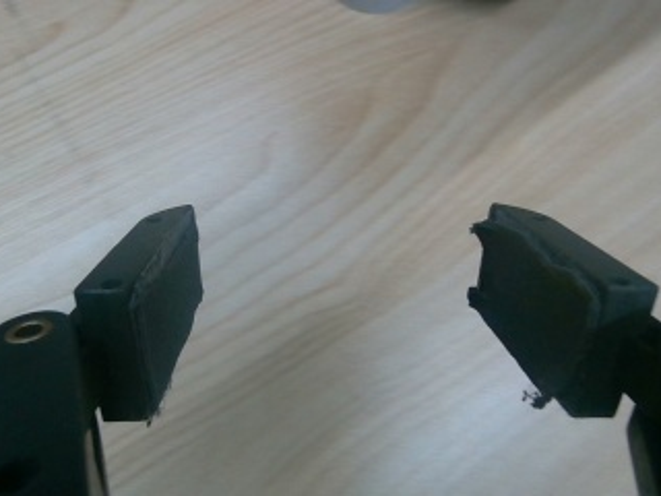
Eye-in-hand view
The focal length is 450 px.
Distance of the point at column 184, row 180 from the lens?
about 17.6 centimetres
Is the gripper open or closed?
The gripper is open.
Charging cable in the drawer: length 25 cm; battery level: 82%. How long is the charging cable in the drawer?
25 cm
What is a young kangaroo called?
A joey
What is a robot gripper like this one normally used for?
Picking up and holding things
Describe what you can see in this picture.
Two dark gripper fingers with rough, worn pads are held apart over a pale wood-grain surface, with part of a grey rounded object at the top edge.
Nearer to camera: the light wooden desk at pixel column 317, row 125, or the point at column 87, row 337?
the point at column 87, row 337
